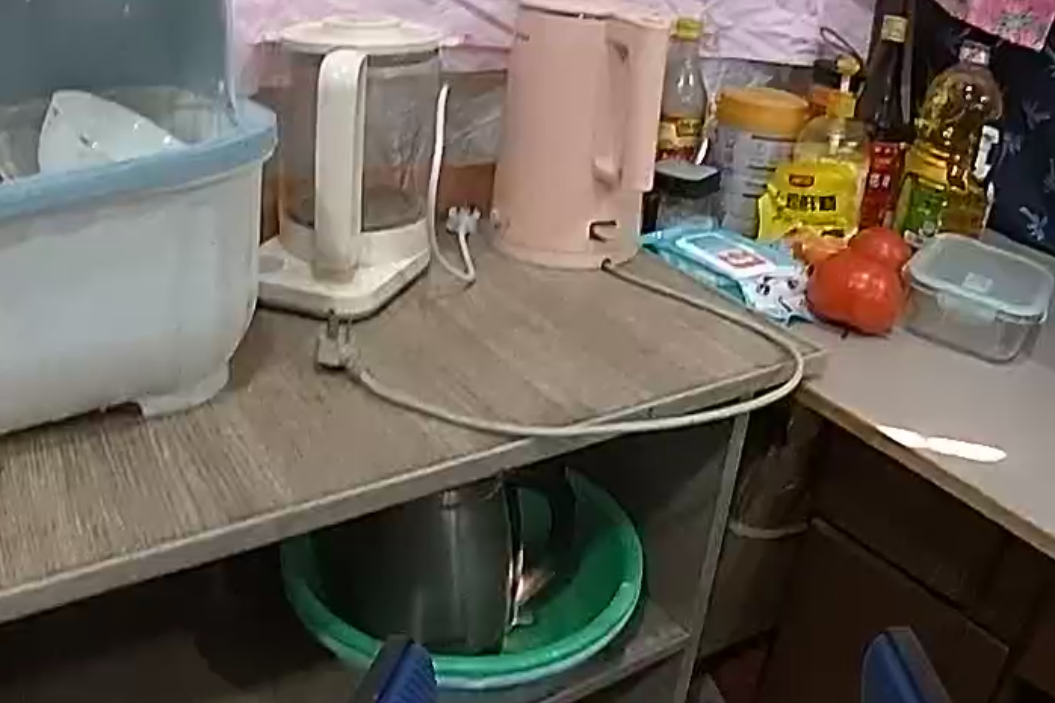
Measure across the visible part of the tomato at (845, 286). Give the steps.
Physical span ≈ 9.8 cm
Edges: (810, 275), (904, 306)
Span in the image = √((904 - 810)² + (306 - 275)²) = 99 px
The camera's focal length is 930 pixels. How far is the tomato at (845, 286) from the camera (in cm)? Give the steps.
Depth = focal length · physical span / span in the image = 930 · 9.8 / 99 = 92.1 cm
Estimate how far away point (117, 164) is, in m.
0.446
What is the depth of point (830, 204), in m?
0.974
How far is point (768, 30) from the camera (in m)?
1.128
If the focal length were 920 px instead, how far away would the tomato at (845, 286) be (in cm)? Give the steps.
Depth = focal length · physical span / span in the image = 920 · 9.8 / 99 = 91.1 cm
